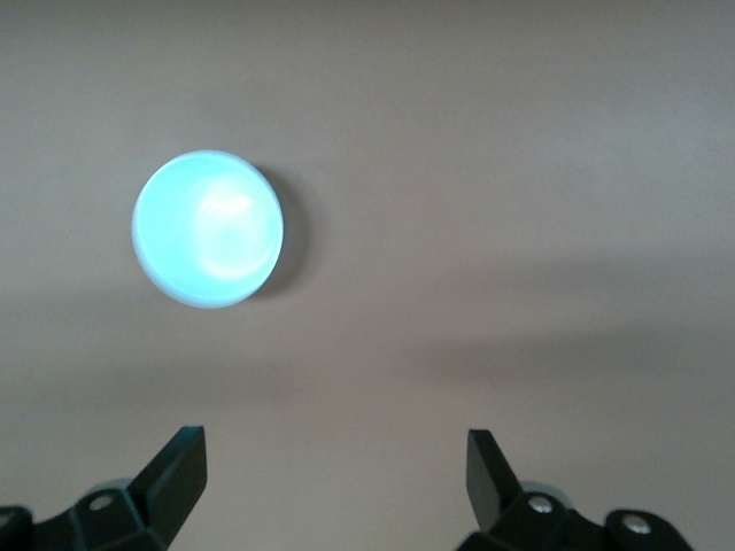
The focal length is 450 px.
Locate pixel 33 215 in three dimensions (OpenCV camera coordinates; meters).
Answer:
(-0.307, -0.057, 0.401)

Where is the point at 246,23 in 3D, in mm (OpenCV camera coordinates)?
(-104, -212, 368)

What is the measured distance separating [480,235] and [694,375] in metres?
0.229

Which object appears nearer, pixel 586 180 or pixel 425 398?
pixel 586 180

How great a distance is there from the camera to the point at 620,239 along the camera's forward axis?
1.236ft

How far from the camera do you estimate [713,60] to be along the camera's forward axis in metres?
0.353

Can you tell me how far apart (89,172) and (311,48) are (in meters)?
0.226

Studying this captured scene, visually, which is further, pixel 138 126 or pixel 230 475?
pixel 230 475

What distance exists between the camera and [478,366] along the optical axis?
39.9 centimetres

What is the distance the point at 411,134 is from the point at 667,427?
0.348 meters

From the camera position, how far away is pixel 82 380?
0.422 m

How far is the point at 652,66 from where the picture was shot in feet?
1.167

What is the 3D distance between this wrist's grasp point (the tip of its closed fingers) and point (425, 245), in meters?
0.246

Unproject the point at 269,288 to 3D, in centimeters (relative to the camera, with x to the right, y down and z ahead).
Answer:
(-9.1, 1.0, 40.1)

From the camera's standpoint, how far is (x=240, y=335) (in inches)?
16.05

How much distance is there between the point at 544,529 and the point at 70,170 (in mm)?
453

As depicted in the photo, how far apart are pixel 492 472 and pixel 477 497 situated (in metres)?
0.020

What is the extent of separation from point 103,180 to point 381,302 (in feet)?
0.889

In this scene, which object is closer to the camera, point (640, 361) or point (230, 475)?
point (640, 361)

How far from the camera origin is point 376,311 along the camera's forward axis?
397mm

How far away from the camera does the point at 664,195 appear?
370mm

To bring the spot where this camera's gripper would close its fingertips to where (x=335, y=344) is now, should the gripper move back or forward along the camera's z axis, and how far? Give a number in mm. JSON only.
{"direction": "forward", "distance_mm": 240}

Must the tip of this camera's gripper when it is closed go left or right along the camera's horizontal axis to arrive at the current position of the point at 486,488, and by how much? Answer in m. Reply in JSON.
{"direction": "right", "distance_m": 0.043}

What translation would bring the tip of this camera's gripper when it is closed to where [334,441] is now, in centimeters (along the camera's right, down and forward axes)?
(-2.3, 9.5, 25.3)

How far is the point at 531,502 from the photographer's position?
0.106 metres
